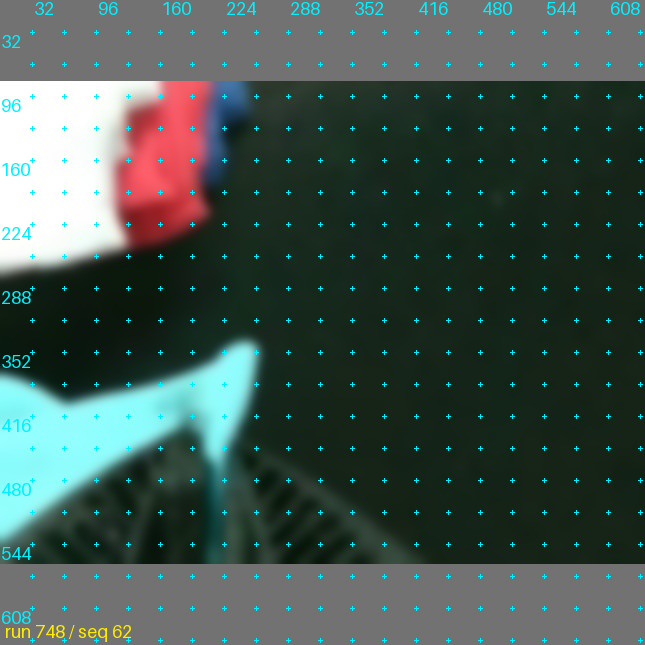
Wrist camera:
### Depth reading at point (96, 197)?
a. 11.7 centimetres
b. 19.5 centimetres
b. 19.5 centimetres

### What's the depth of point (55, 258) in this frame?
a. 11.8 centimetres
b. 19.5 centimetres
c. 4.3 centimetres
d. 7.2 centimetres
b. 19.5 centimetres

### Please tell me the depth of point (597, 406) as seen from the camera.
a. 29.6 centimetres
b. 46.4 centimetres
a. 29.6 centimetres

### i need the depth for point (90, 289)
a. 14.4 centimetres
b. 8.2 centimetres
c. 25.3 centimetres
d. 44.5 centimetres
c. 25.3 centimetres

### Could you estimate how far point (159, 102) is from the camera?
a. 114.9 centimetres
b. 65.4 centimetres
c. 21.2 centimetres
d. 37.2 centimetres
c. 21.2 centimetres

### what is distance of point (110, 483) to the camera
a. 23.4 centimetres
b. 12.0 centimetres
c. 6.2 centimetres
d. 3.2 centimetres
b. 12.0 centimetres

